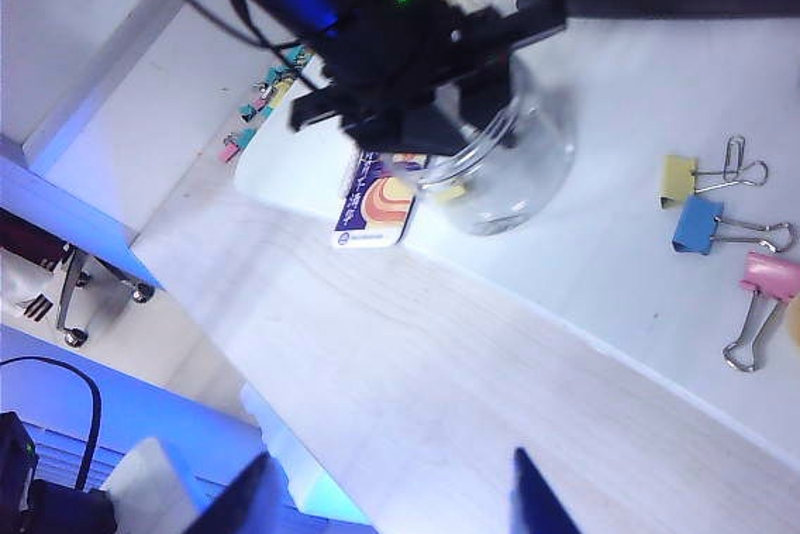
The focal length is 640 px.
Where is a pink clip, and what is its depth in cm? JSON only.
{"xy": [771, 275], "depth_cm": 26.5}
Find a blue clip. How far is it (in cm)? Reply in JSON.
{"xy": [702, 214], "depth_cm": 29.9}
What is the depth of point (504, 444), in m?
0.373
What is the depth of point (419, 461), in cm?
40.2
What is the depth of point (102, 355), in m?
2.516
